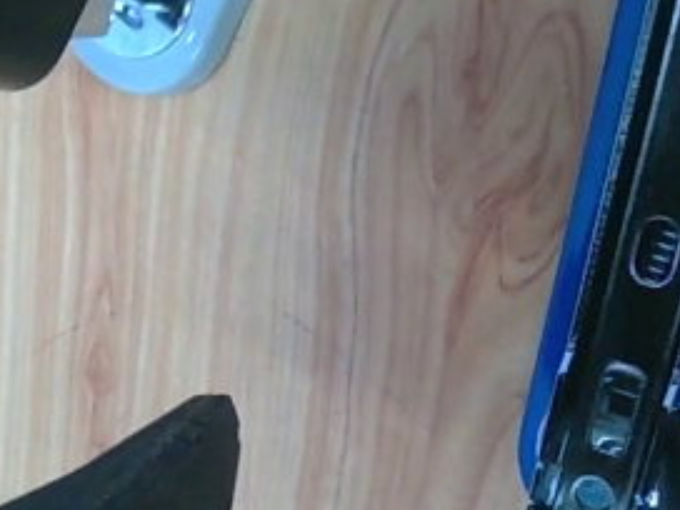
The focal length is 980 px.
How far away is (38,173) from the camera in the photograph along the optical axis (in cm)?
21.3

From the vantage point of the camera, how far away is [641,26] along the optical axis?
0.12 meters

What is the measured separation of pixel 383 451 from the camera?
186mm

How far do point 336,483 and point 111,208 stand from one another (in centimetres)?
7.2

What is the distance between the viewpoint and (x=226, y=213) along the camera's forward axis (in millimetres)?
191

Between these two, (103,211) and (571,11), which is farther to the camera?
(103,211)

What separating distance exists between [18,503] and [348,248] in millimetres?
89

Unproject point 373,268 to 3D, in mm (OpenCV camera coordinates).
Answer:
(6, 3, 178)

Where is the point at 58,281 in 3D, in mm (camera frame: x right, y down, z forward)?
(-60, 6, 218)

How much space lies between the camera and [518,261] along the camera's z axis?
0.536 feet

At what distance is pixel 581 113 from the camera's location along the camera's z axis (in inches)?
5.98

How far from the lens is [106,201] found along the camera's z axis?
0.675 feet

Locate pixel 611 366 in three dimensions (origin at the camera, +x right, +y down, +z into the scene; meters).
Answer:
(0.037, 0.015, 0.129)

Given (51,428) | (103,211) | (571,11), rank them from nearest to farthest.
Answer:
(571,11) < (103,211) < (51,428)

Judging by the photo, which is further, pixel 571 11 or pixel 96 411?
pixel 96 411

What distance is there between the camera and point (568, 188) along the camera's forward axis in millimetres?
156

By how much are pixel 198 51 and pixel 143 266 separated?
49 millimetres

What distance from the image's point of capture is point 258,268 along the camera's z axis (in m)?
0.19

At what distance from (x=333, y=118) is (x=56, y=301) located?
0.08 m

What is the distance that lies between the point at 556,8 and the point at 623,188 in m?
0.04

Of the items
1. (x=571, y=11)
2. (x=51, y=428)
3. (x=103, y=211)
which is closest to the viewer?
(x=571, y=11)

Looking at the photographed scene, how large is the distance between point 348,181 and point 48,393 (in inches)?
3.79
